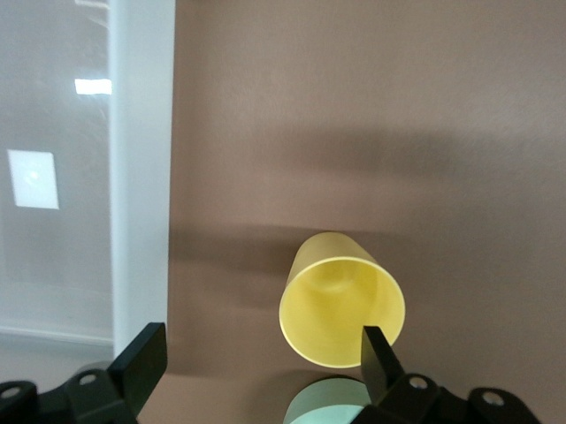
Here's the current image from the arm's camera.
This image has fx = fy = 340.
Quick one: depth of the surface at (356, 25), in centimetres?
Approximately 24 cm.

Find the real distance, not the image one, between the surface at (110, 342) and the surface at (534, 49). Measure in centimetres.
Estimated: 41 cm.

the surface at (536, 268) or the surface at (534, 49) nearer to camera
The surface at (534, 49), by the look of it.

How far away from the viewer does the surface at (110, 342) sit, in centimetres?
Estimated at 31 cm.

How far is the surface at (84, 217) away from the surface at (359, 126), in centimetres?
approx 23 cm

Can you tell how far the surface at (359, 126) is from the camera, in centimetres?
The surface at (359, 126) sits about 25 cm away.

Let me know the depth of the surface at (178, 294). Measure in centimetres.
I'd estimate 30 cm.

